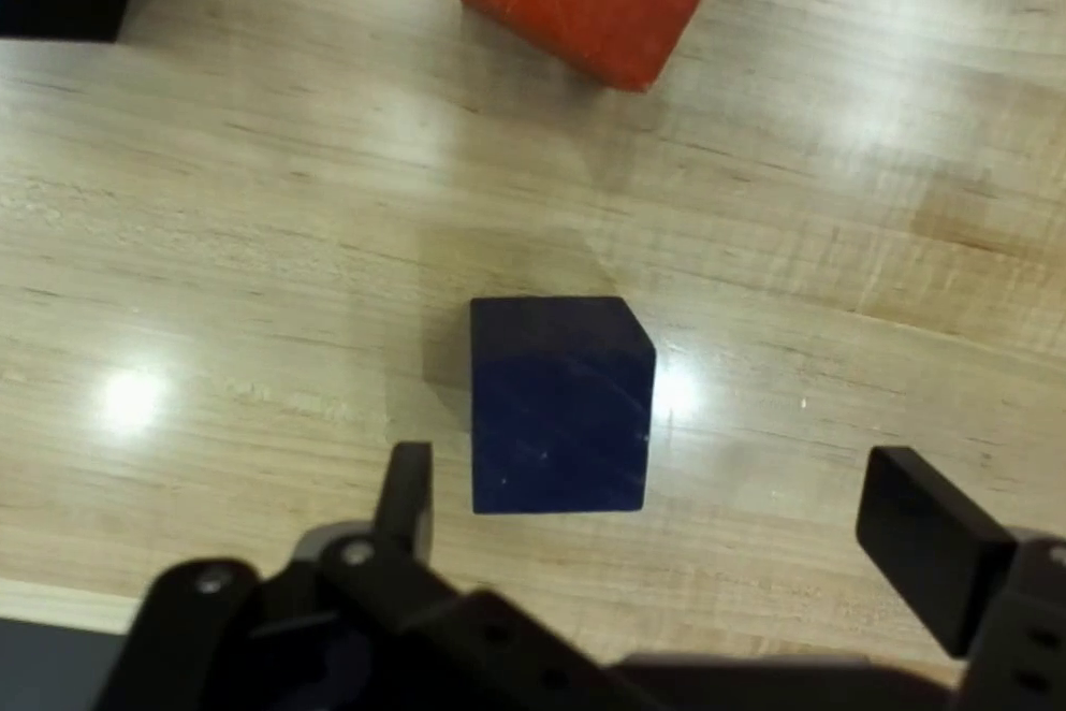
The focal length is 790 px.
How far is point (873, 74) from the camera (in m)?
0.235
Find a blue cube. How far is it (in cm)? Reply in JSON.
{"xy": [560, 417], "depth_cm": 22.0}
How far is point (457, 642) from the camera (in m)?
0.088
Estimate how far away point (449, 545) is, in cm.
29.3
